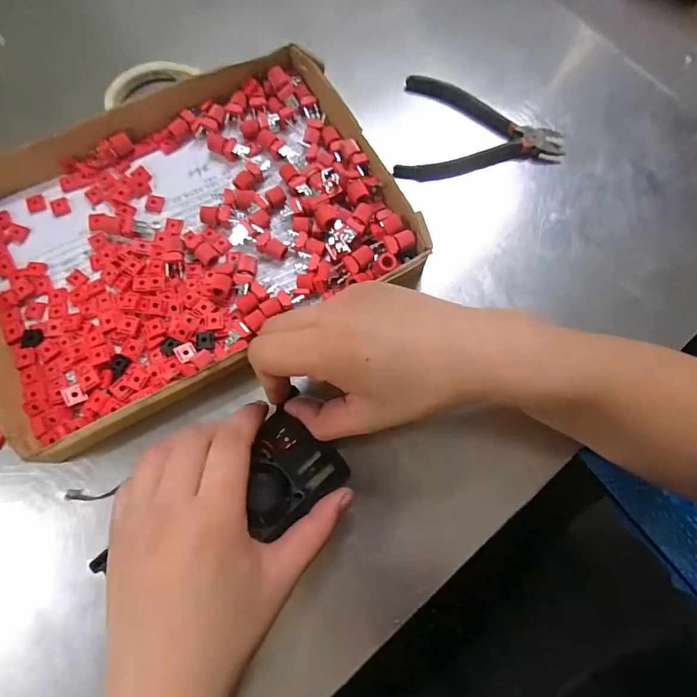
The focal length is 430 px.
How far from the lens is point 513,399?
23.9 cm

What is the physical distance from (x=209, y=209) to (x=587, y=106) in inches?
14.33

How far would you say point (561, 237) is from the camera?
1.190 feet

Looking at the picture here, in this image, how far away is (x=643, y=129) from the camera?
0.40 m

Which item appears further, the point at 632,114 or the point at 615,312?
the point at 632,114

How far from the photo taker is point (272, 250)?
0.34 metres

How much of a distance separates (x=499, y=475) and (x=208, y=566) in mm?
242

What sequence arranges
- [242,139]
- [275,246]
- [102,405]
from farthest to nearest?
[242,139] → [275,246] → [102,405]

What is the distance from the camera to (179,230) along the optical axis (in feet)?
1.16

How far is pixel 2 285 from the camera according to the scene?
33.7 centimetres

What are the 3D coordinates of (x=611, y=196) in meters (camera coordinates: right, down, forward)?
(0.229, -0.132, 0.376)

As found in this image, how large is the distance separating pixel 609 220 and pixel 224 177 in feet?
1.08

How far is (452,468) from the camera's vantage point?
1.239 ft

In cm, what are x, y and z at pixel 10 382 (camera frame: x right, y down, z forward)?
(-23.3, 2.3, 29.8)

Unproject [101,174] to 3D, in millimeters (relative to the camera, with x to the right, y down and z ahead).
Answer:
(-203, -143, 356)

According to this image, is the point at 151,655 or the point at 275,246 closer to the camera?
the point at 151,655

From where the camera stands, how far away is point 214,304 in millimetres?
331

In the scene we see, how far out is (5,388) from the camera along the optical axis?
29.2 centimetres

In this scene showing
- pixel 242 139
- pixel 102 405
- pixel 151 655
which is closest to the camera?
pixel 151 655

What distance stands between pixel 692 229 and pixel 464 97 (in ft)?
0.74

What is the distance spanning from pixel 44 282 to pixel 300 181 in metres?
0.21

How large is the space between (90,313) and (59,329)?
1.00 inches
